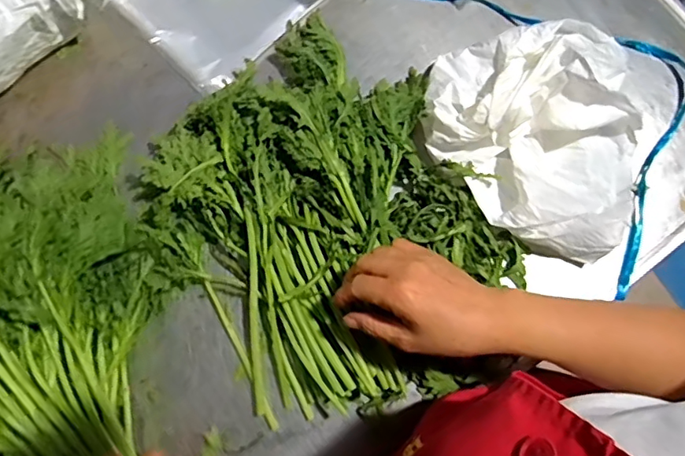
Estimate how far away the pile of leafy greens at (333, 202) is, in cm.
50.0
